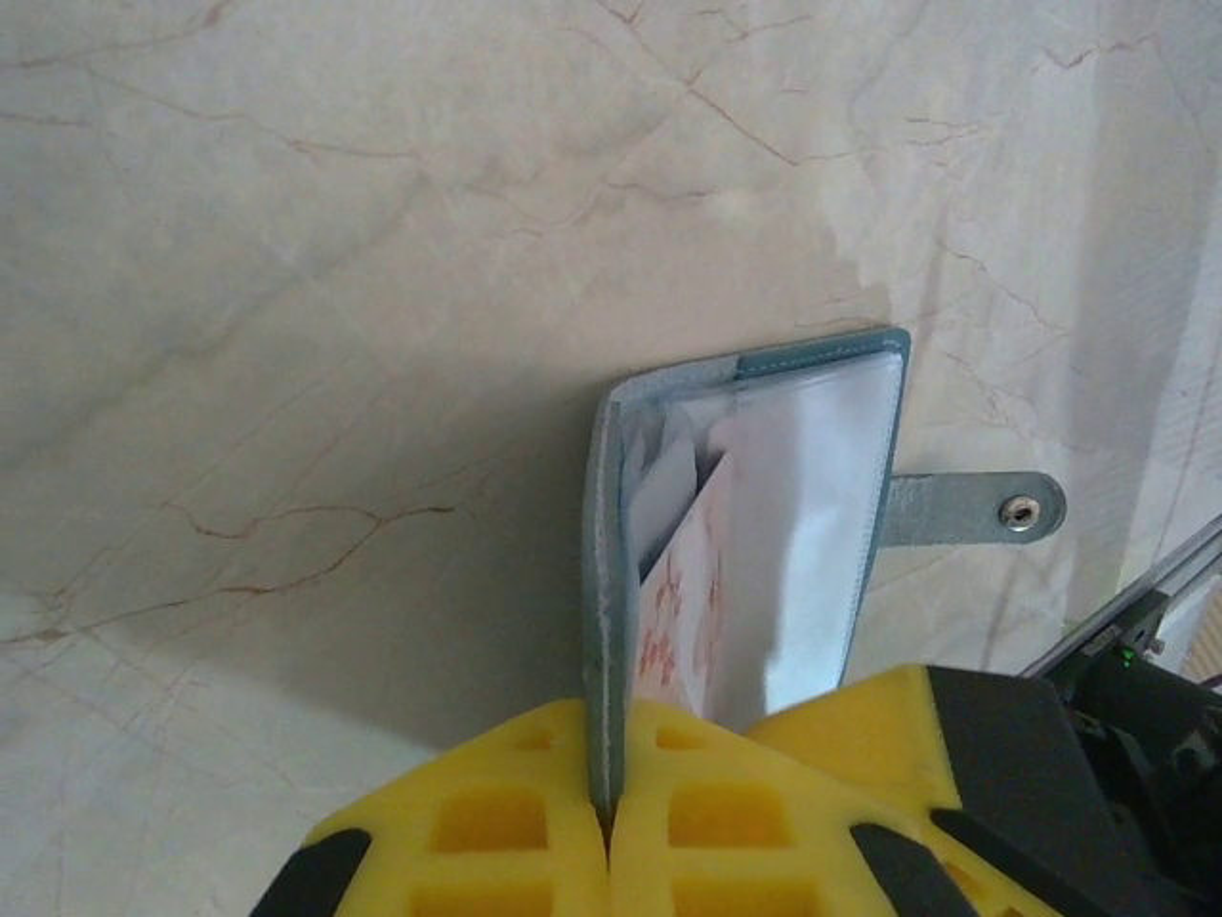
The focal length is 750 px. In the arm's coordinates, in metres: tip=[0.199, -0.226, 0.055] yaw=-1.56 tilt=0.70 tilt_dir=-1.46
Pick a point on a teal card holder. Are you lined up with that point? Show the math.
Teal card holder: pixel (755, 365)
Going straight down, the gripper lands at: (445, 607)
Offset right in the image ≈ 0.068 m
Offset up in the image ≈ 0.029 m
Image right, in the arm's axes = (cos(yaw), sin(yaw)) = (cos(-1.56), sin(-1.56)) = (0.011, -1.000)
Image up, in the arm's axes = (-sin(yaw), cos(yaw)) = (1.000, 0.011)
Move = offset right · image right + offset up · image up = 0.068 · (0.011, -1.000) + 0.029 · (1.000, 0.011) = (0.030, -0.068) m
New position = tip + move = (0.199, -0.226) + (0.030, -0.068) = (0.229, -0.294) m
Distance to move = √(0.030² + (-0.068)²) = 0.074 m
Lined up (within 0.02 m)? 0.074 ≥ 0.02, so no
